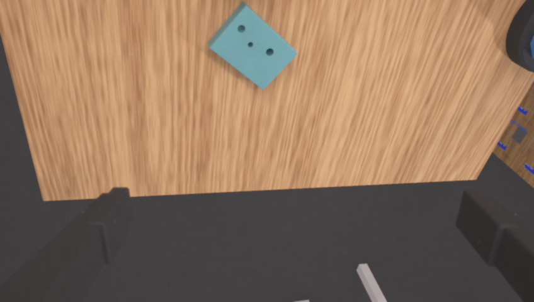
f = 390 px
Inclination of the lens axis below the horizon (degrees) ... 51
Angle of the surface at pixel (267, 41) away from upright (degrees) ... 90
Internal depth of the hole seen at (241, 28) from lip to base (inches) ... 0.2
